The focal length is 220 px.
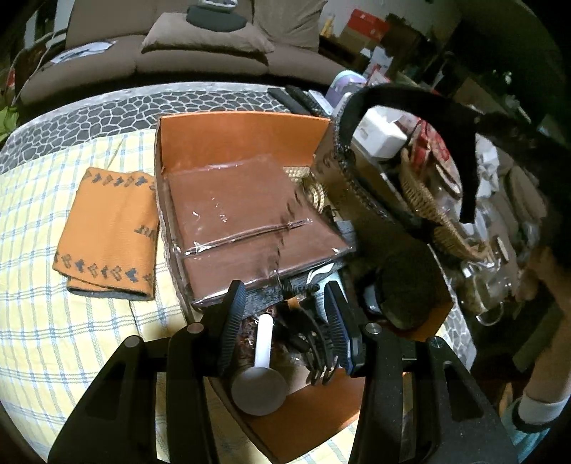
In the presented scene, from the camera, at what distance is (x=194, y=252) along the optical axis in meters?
0.162

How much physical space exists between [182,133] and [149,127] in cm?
15.8

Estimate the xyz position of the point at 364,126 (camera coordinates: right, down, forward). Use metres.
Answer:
(0.182, -0.231, 0.431)

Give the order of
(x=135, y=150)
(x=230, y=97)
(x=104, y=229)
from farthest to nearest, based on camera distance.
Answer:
1. (x=230, y=97)
2. (x=135, y=150)
3. (x=104, y=229)

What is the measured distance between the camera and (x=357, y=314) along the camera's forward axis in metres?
0.083

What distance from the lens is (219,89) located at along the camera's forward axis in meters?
0.431

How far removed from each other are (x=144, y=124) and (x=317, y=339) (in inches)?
16.04

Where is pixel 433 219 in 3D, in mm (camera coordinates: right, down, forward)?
(286, -21, 351)

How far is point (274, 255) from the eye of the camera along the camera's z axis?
0.584 feet

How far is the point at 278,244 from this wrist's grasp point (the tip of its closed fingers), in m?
0.059

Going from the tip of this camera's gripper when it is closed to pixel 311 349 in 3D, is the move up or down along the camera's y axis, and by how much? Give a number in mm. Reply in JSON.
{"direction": "down", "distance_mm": 79}

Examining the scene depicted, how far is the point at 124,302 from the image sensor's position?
159 mm

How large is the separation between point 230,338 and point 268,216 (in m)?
0.135

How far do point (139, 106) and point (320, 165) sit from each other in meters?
0.367

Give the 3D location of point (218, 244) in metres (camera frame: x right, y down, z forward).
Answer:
(-0.053, 0.011, 0.173)

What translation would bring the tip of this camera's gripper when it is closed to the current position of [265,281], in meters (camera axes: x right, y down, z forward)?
(-0.013, 0.004, 0.033)

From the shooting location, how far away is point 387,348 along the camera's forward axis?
0.062 m

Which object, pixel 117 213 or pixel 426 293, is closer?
pixel 117 213

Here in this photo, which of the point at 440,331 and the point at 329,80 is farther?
the point at 329,80

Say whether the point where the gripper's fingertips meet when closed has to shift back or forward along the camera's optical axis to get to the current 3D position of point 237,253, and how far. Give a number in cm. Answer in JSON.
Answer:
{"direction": "forward", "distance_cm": 4.2}

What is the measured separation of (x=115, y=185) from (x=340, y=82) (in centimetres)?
62.3

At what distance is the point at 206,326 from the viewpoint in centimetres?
7.7

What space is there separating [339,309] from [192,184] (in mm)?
188

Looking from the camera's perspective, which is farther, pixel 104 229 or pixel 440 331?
pixel 440 331

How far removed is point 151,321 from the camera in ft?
0.538

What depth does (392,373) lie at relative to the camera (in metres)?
0.051

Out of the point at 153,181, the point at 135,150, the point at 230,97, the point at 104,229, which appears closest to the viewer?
the point at 104,229
